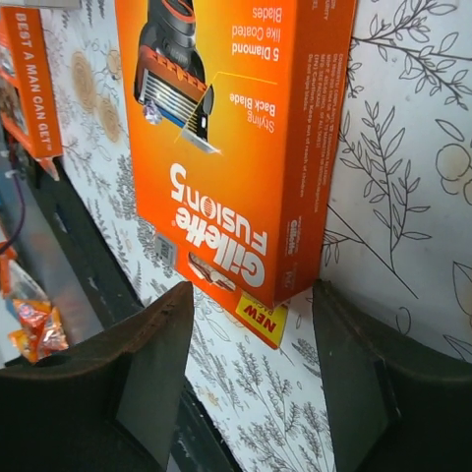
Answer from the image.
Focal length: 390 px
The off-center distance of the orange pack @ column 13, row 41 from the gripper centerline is 0.179 meters left.
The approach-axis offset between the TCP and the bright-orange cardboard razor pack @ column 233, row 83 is 0.032 meters.
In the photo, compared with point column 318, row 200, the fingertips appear lower.
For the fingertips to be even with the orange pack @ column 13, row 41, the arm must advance 0.211 meters.
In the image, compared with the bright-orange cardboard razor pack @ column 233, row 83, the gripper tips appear lower.
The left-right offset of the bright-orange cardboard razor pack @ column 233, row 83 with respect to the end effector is 0.006 meters left.
